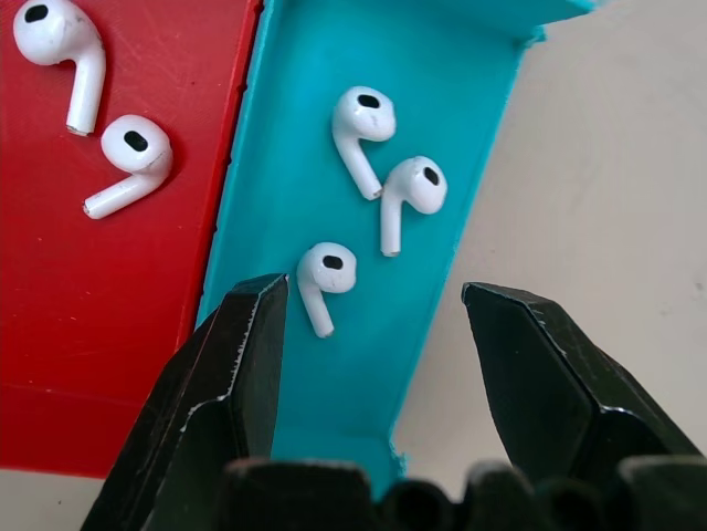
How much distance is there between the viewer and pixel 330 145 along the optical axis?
12.9cm

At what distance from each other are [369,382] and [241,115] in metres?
0.095

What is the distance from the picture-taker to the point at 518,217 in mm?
147

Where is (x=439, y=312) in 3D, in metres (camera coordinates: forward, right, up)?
(0.152, 0.032, -0.017)

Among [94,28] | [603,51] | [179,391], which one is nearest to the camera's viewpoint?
[179,391]

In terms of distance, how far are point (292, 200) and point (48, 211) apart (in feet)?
0.230

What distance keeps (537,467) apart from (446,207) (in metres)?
0.087

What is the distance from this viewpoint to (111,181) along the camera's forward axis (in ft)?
0.406

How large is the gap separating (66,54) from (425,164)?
9.7 centimetres

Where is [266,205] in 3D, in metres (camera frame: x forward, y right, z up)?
(0.131, -0.024, 0.018)

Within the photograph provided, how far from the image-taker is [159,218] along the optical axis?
128 millimetres

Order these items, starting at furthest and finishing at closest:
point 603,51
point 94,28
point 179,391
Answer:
point 603,51, point 94,28, point 179,391

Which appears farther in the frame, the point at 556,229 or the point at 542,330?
the point at 556,229

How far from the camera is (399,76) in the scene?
12.7cm

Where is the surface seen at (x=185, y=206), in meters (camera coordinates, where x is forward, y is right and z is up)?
(0.128, -0.048, 0.017)

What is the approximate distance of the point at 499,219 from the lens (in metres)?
0.146

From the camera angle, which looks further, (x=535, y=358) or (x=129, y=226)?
(x=129, y=226)

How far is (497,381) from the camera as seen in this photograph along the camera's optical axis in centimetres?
8.6

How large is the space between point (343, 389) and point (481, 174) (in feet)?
0.281

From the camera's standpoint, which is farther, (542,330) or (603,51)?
(603,51)

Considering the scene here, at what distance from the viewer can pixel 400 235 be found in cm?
14.0

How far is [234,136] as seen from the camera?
0.124m

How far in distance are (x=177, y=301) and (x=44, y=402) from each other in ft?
0.171
